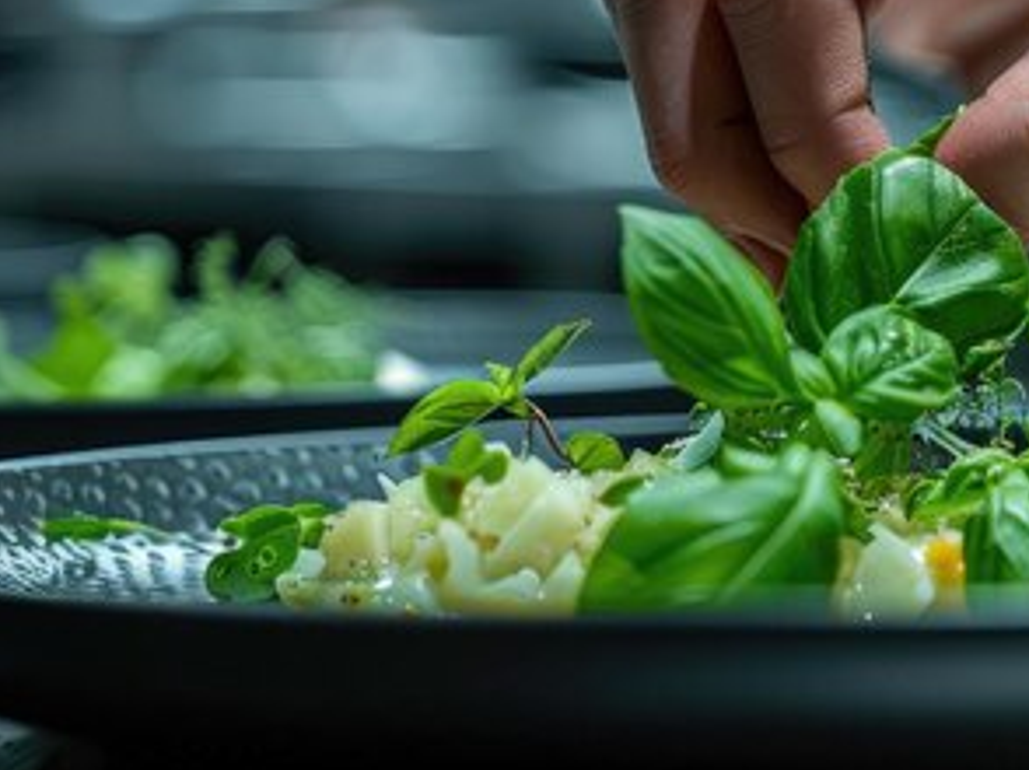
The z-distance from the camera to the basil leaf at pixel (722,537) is 60.7 cm.
